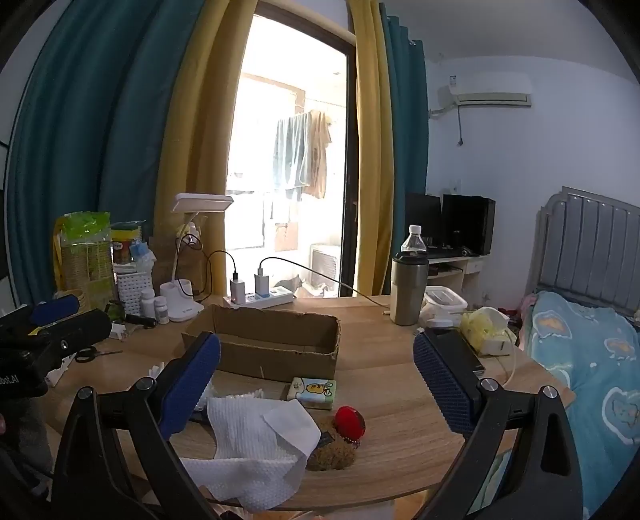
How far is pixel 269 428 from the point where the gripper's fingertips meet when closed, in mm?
191

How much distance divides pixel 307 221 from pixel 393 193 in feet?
3.03

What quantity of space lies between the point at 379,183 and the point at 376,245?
0.31 meters

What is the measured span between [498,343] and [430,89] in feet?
8.16

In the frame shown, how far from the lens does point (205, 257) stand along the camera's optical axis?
656 mm

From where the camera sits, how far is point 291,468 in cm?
17.5

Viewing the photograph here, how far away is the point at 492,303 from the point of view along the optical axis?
1.76 m

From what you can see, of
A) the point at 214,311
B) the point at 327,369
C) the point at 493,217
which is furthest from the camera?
the point at 493,217

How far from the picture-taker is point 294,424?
0.23 m

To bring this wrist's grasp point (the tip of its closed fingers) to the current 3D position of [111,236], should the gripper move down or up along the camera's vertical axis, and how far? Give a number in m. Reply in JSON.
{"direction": "up", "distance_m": 0.096}

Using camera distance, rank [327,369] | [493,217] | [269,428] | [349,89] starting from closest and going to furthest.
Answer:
[269,428] < [327,369] < [349,89] < [493,217]

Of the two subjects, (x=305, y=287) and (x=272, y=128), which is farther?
(x=305, y=287)

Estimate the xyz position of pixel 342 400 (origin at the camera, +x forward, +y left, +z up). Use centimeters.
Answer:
(32.0, -3.8, -20.3)

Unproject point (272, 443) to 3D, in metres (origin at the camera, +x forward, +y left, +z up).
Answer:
(0.215, 0.049, -0.199)

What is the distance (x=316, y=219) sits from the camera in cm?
194.6

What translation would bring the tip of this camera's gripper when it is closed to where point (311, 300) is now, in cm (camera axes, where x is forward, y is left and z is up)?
(57.5, 1.6, -7.5)

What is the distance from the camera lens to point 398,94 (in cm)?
111.3

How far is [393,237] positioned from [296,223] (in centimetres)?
93.6

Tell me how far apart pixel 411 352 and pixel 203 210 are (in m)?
0.51

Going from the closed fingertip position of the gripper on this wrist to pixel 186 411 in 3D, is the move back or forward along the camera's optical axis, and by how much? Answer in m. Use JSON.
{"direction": "back", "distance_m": 0.060}

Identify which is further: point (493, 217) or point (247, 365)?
point (493, 217)

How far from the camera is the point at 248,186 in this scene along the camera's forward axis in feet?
6.18

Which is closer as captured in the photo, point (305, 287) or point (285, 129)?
point (285, 129)

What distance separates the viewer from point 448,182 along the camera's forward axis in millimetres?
1946

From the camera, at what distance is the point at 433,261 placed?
4.454 ft

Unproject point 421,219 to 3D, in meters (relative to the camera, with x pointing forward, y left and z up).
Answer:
(1.713, -0.785, 0.314)

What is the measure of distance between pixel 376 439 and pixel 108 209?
884 mm
